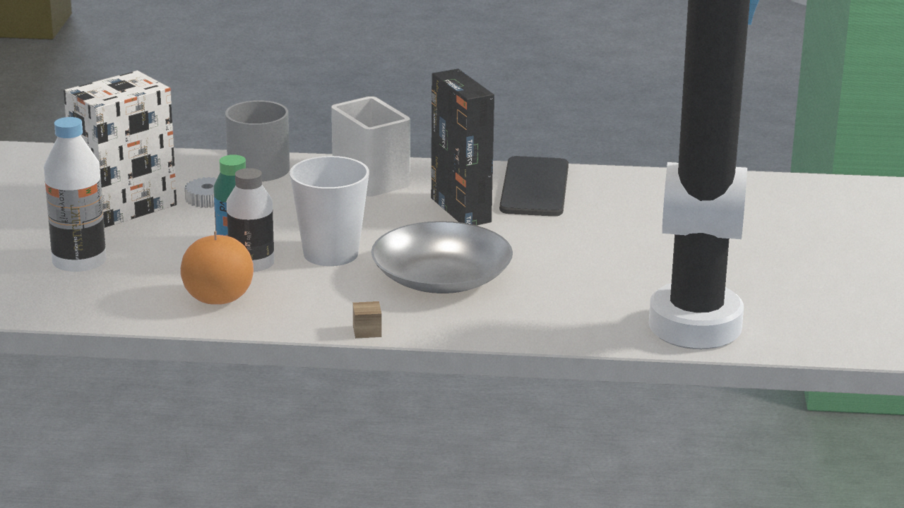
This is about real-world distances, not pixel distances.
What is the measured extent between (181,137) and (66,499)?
1427 mm

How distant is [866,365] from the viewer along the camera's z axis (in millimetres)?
2076

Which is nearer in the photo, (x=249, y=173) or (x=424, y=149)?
(x=249, y=173)

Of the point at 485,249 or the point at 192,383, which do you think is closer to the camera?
the point at 485,249

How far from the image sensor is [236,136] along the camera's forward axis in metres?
2.45

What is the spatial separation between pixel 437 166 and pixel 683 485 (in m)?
0.95

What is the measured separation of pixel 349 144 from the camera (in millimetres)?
2444

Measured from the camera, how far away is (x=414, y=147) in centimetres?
431.8

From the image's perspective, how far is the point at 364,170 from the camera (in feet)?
7.43

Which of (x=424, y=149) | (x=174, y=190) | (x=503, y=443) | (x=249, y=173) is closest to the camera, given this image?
(x=249, y=173)

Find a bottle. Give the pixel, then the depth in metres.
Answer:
[74,200], 2.209 metres

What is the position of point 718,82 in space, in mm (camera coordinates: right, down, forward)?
(260, -167, 1933)

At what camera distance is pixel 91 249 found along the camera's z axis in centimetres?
224.3

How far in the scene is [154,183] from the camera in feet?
7.79

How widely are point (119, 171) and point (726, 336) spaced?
0.75 m

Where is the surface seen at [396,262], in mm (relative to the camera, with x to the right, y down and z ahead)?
(-63, 10, 2257)

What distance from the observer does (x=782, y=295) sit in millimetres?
2214

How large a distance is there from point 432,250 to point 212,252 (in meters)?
0.28
